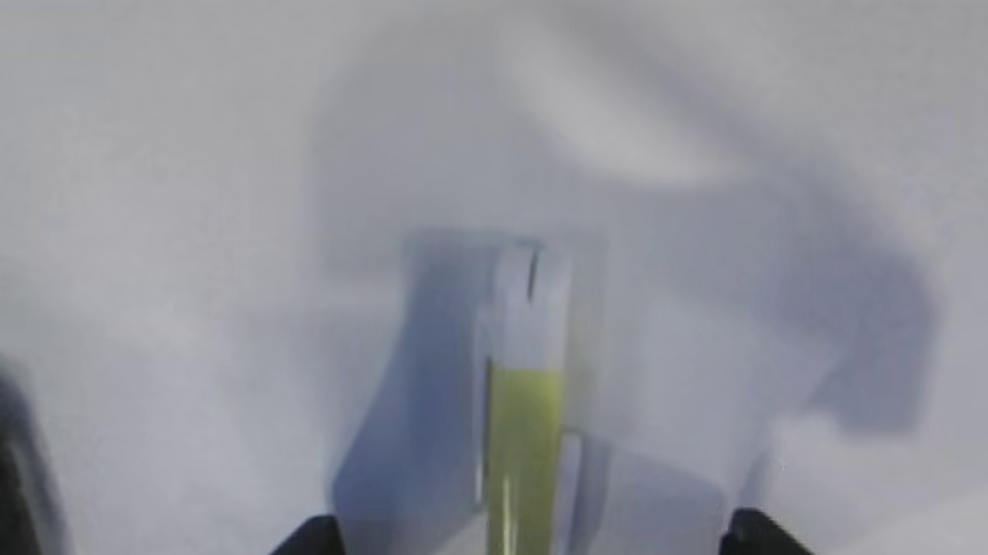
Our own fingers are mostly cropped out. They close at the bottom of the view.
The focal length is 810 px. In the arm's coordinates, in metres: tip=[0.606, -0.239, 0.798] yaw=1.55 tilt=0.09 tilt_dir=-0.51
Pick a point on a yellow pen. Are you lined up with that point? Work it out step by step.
Yellow pen: at (532, 280)
Spot straight below the gripper: (525, 536)
Error right in the picture ≈ 0.001 m
Error up in the picture ≈ 0.043 m
Picture right, in the arm's axes = (cos(yaw), sin(yaw)) = (cos(1.55), sin(1.55)) = (0.021, 1.000)
Picture up, in the arm's axes = (-sin(yaw), cos(yaw)) = (-1.000, 0.021)
Move = error right × picture right + error up × picture up = 0.001 × (0.021, 1.000) + 0.043 × (-1.000, 0.021) = (-0.043, 0.002) m
Goal = tip + move = (0.606, -0.239) + (-0.043, 0.002) = (0.563, -0.237) m
Distance to move = √((-0.043)² + 0.002²) = 0.043 m
Lined up (within 0.02 m)? 0.043 ≥ 0.02, so no
